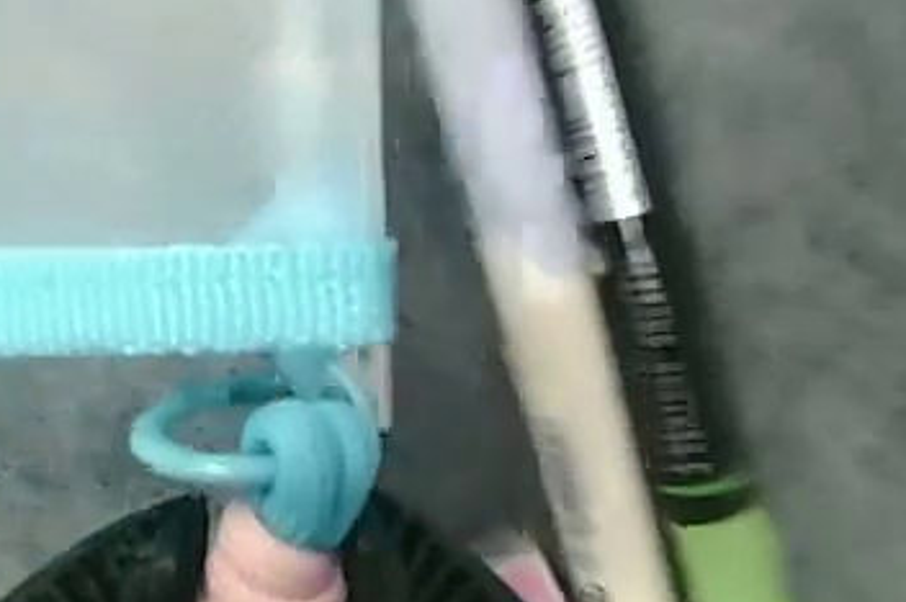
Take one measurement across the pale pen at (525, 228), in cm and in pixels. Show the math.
True size ≈ 1.4 cm
Edge pixels: (475, 242), (577, 215)
Size in pixels = √((577 - 475)² + (242 - 215)²) = 106 px
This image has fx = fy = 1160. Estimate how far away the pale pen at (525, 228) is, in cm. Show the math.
Distance from the camera = focal length × true size / size in pixels = 1160 × 1.4 / 106 = 15.3 cm
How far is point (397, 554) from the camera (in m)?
0.122
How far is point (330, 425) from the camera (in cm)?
12.6
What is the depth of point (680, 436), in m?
0.146
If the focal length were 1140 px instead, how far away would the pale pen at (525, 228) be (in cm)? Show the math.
Distance from the camera = focal length × true size / size in pixels = 1140 × 1.4 / 106 = 15.1 cm
